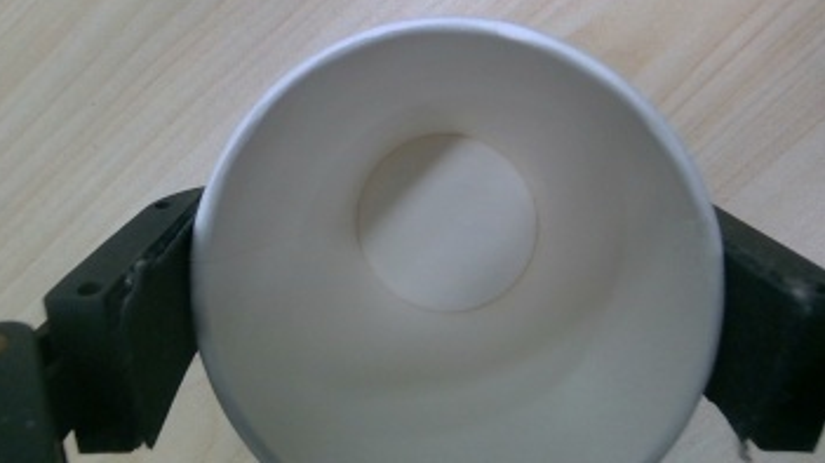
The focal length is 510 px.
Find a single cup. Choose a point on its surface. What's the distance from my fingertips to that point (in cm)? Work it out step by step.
Where the fingertips would meet: pixel (417, 215), depth ~ 11.4 cm
Single cup: pixel (457, 252), depth ~ 14.7 cm
Forward = object depth - fingertip depth = 14.7 - 11.4 = 3.3 cm
Right of the fingertips ~ 1.4 cm
Down from the fingertips ~ 1.3 cm
Distance = sqrt(forward**2 + right**2 + down**2) = sqrt(3.3**2 + 1.4**2 + 1.3**2) = 3.8 cm
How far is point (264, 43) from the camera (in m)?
0.17
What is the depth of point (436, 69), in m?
0.09
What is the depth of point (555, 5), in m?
0.16
